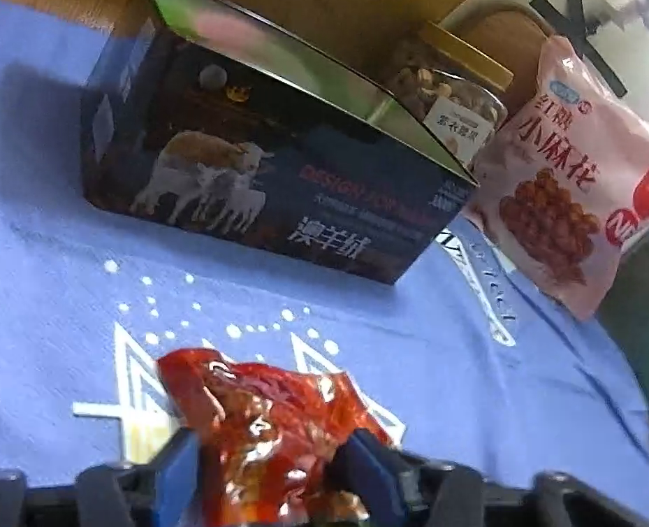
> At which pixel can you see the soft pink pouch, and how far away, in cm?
(577, 176), 48.3 centimeters
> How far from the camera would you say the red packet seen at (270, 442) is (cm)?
14.0 centimeters or so.
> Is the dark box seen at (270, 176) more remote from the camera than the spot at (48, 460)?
yes
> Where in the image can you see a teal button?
I can't see the teal button here.
